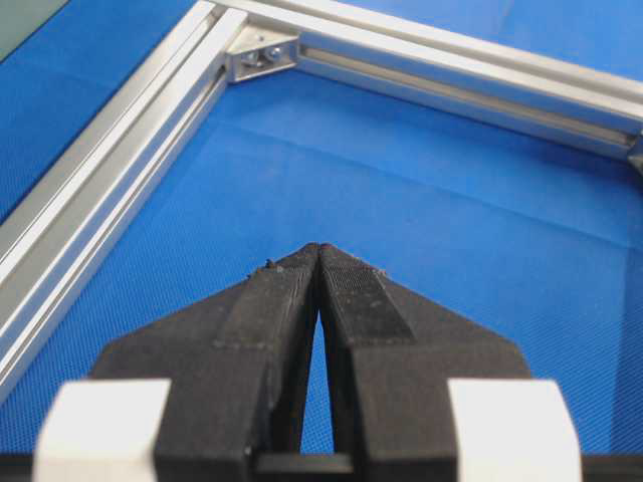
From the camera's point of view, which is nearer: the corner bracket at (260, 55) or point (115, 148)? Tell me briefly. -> Weighing the corner bracket at (260, 55) against point (115, 148) for camera distance, the nearer is point (115, 148).
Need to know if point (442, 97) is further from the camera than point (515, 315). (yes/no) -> Yes
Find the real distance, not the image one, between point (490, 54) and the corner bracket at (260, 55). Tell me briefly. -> The actual distance between point (490, 54) and the corner bracket at (260, 55) is close to 4.7 inches.
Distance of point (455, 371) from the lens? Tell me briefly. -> The distance from the camera to point (455, 371) is 2.9 inches.
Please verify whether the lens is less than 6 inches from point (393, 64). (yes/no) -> No
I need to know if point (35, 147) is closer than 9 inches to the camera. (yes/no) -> No
